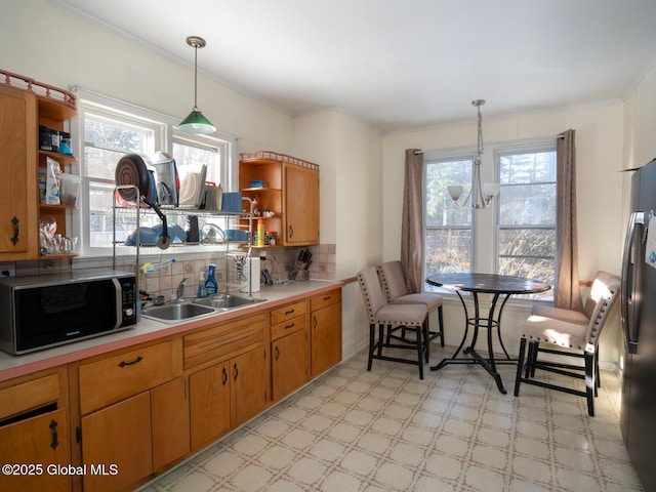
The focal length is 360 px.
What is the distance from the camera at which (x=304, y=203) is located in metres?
3.55

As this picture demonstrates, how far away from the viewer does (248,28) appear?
228 centimetres

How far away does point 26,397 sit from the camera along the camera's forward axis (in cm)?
143

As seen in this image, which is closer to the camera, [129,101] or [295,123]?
[129,101]

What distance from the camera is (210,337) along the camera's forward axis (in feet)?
7.25

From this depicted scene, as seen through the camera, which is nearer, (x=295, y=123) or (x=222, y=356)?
(x=222, y=356)

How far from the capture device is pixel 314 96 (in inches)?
135

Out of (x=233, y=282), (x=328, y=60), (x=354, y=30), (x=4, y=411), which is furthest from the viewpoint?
(x=233, y=282)

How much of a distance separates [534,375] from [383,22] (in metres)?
3.29

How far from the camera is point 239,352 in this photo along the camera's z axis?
7.95ft

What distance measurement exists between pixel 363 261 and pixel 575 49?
2666mm

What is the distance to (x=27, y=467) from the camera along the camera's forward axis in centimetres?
143

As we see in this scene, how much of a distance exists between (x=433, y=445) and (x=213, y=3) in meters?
2.98

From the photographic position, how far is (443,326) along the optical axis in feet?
14.0

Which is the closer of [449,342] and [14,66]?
[14,66]

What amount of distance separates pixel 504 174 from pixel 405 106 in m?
1.37

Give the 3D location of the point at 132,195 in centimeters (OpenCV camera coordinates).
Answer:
(-113, -29, 212)

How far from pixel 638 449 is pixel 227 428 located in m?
2.33

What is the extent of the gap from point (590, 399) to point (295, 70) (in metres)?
3.36

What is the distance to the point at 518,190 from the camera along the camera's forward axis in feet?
13.1

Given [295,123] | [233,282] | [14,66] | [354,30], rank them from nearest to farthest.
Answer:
[14,66] < [354,30] < [233,282] < [295,123]

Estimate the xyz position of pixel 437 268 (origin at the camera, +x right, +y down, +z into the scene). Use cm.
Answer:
(133, 27, 446)

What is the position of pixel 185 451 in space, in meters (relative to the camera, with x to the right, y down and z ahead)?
(-0.81, 1.16, 2.06)
